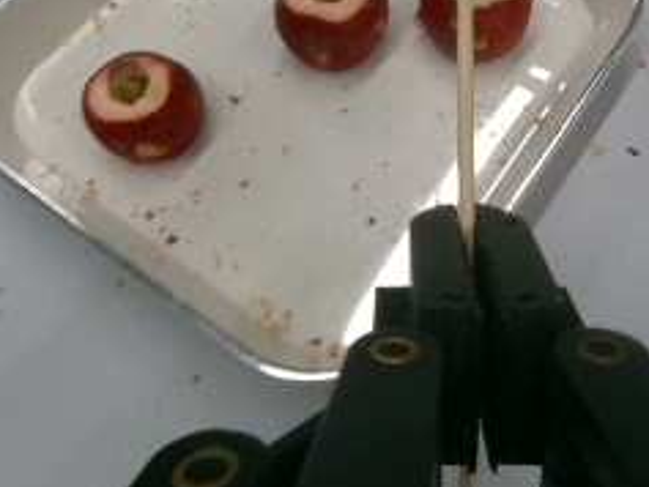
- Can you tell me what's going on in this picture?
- A black gripper holds a thin wooden stick over a pale, metal-rimmed tray with red, apple-like fruits that have hollowed tops, and small crumbs and flakes are scattered around.
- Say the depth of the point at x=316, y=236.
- Approximately 152 millimeters
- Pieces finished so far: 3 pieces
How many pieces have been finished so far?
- So far, 3 pieces have been finished.
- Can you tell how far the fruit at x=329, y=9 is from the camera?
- Approximately 154 millimeters
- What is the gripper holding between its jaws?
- A thin, light-coloured wooden stick is held between the gripper's jaws.
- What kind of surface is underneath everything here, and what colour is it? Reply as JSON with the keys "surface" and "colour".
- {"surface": "flat, smooth surface like a tabletop", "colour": "light grey"}
